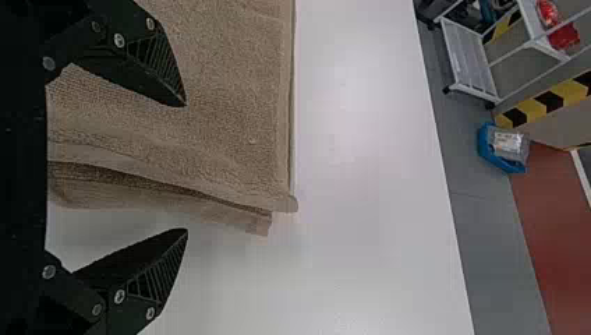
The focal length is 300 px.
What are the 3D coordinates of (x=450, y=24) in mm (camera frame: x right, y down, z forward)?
(988, -928, 1967)

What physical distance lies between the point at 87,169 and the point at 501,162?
2010 millimetres

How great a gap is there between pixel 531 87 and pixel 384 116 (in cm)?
193.7

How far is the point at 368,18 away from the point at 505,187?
183.1 cm

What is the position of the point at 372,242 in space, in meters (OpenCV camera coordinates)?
(0.065, 0.068, 0.269)

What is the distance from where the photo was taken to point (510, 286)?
153.1cm

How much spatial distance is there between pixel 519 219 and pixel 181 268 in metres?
2.066

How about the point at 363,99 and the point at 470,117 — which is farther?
the point at 470,117

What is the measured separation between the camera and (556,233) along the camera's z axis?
185.6 cm

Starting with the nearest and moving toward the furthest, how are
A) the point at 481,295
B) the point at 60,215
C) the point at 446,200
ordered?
the point at 60,215
the point at 446,200
the point at 481,295

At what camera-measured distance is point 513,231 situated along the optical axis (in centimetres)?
168.8

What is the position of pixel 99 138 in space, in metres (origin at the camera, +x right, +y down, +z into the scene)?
(-0.125, -0.017, 0.188)

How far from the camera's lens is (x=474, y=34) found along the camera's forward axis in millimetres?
2055

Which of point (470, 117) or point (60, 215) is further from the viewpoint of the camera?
point (470, 117)

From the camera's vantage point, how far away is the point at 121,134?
0.196 m

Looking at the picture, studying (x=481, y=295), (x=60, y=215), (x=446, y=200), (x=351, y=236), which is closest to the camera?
(x=60, y=215)

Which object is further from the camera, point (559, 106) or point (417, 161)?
point (559, 106)

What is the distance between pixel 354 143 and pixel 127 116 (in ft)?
0.646

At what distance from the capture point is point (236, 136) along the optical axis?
238 millimetres

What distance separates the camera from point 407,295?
0.265 metres

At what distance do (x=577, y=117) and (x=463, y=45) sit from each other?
0.788 metres

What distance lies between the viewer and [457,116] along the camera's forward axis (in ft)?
5.930

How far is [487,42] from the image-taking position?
6.818 ft
